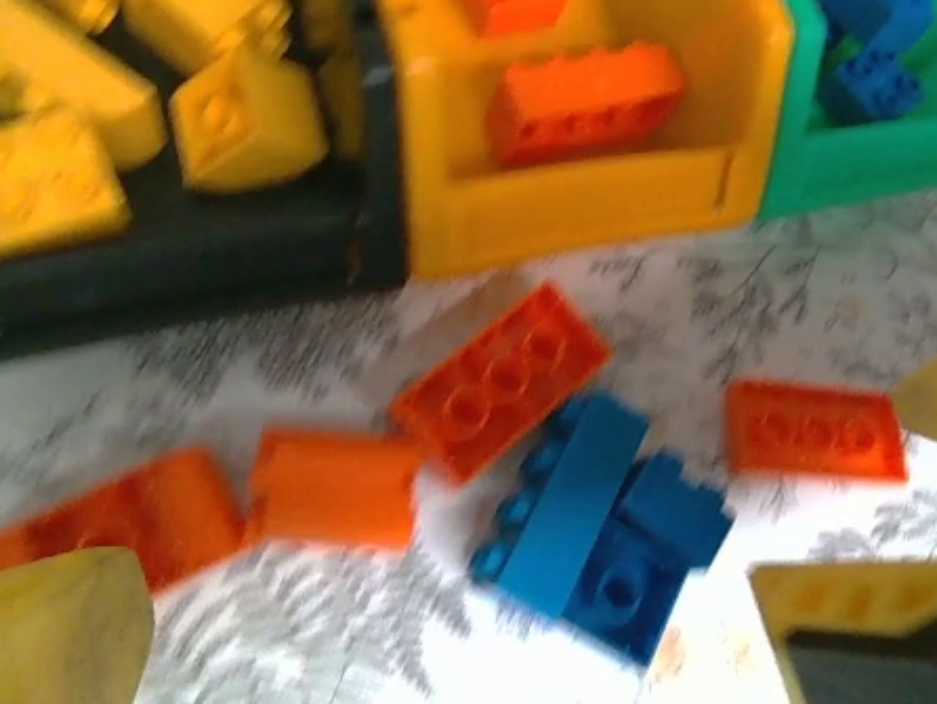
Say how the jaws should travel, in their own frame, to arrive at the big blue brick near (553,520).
Right: 0.2 cm, then down: 8.4 cm, then forward: 10.3 cm.
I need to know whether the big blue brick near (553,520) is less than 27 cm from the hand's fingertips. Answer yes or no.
Yes.
